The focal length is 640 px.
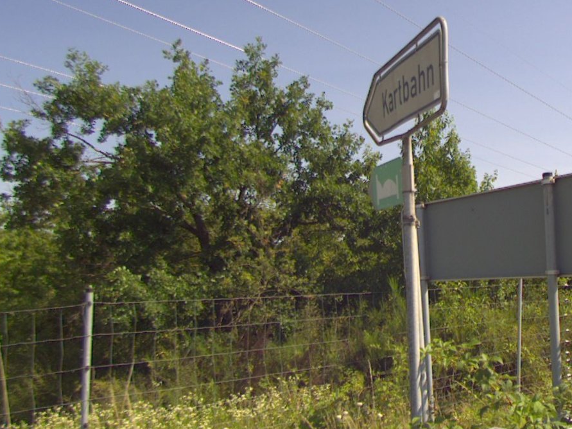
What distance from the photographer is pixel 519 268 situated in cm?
510

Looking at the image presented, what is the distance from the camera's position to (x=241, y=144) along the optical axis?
14.0 metres

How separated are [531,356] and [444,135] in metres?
7.46

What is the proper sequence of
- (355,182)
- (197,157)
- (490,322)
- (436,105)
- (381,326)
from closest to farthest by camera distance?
(436,105) → (490,322) → (381,326) → (197,157) → (355,182)

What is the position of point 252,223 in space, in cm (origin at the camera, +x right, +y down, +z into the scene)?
(-56, 15, 1182)

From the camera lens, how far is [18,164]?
14.4 meters

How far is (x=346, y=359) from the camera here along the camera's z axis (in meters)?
9.90

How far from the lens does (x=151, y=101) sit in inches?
509

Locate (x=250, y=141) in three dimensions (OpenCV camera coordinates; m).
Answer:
(-0.68, -1.45, 13.77)

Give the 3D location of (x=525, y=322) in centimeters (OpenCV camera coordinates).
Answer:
(377, 164, 955)

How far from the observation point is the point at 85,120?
587 inches

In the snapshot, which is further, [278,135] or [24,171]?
[278,135]

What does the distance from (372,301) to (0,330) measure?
848 centimetres

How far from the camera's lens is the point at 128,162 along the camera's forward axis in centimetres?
1381

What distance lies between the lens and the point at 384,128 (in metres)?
3.85

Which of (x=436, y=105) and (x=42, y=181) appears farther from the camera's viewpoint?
(x=42, y=181)

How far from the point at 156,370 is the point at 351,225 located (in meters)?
5.04

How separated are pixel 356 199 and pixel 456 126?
9.86 feet

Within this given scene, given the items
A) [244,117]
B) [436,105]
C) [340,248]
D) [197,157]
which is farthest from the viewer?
[340,248]

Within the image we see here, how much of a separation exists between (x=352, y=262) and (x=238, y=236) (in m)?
3.56

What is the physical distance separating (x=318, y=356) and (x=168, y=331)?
2.94m

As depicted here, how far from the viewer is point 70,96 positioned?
1376 centimetres
